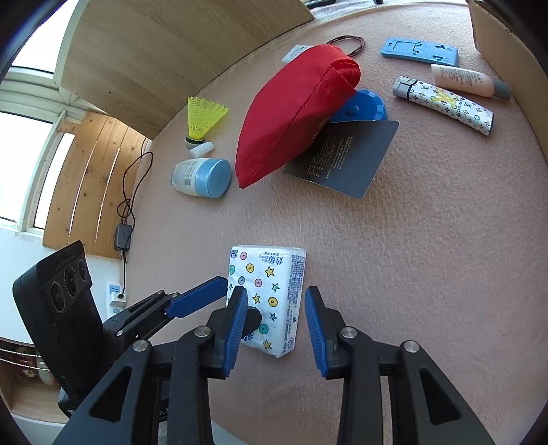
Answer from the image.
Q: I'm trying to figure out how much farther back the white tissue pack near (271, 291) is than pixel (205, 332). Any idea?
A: around 5.6 centimetres
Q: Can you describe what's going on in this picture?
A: Black and blue gripper fingers reach over a tan surface, around a small white pack printed with colorful stars and faces. Further back are a red cushion-like item, a dark card, a badminton shuttlecock, a small clear container with a blue lid and a few other small items. Wooden panels and bright windows appear off to the left.
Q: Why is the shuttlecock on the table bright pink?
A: The shuttlecock isn't pink; it's yellow-green.
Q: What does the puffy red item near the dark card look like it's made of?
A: Smooth, stitched fabric
